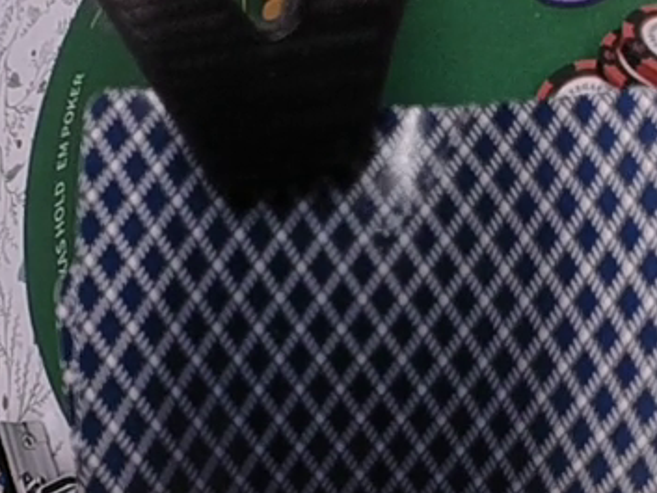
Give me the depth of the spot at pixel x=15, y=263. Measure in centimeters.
approx. 42.1 centimeters
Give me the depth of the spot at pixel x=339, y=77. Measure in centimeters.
approx. 5.4 centimeters
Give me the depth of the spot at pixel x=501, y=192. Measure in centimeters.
approx. 5.1 centimeters
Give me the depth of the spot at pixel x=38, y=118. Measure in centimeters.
approx. 44.1 centimeters
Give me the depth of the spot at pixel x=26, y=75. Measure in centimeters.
approx. 47.7 centimeters
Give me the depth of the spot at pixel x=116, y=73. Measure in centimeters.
approx. 38.9 centimeters
